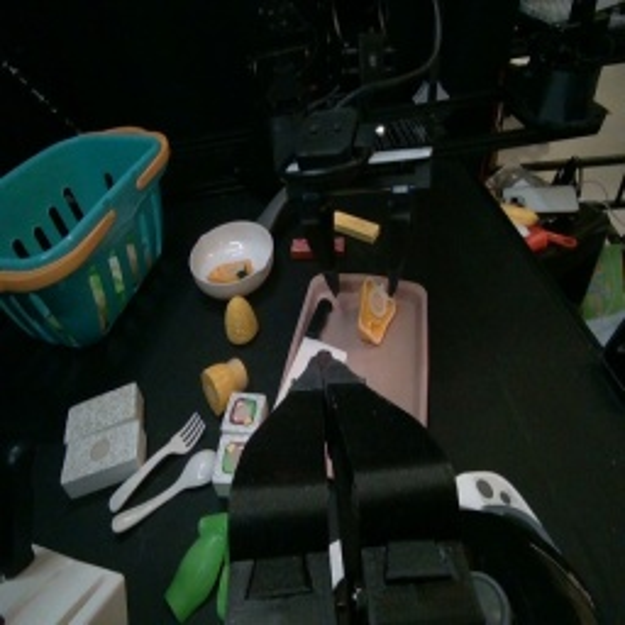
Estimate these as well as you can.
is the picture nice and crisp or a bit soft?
it's a bit soft and grainy, without much fine detail.

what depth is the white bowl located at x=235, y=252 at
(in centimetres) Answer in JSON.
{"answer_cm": 60.5}

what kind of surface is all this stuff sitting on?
a dark black tabletop

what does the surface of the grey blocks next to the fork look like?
it has a speckled, stone-like look.

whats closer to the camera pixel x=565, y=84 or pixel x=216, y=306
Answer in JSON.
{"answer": "pixel x=216, y=306"}

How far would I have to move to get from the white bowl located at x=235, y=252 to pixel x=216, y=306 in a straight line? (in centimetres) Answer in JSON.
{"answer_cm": 8.8}

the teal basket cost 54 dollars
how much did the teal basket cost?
the teal basket cost 54 dollars.

